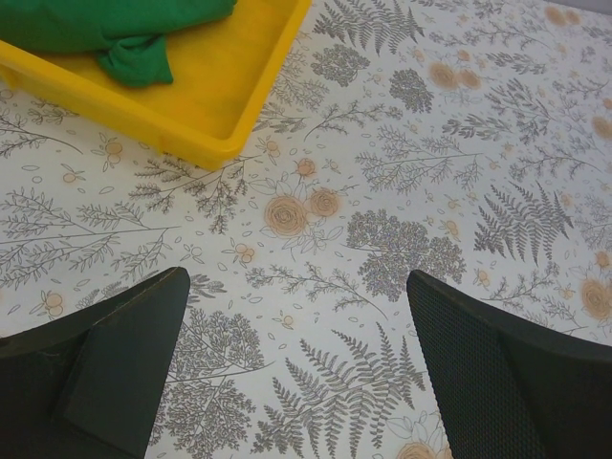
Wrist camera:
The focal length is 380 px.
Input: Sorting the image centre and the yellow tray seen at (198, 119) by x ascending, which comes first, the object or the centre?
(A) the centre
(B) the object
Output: B
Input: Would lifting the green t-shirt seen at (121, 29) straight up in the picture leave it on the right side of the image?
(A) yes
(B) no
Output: B
